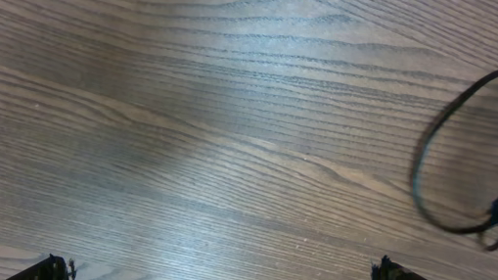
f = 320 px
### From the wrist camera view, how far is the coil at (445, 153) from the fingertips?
0.305 m.

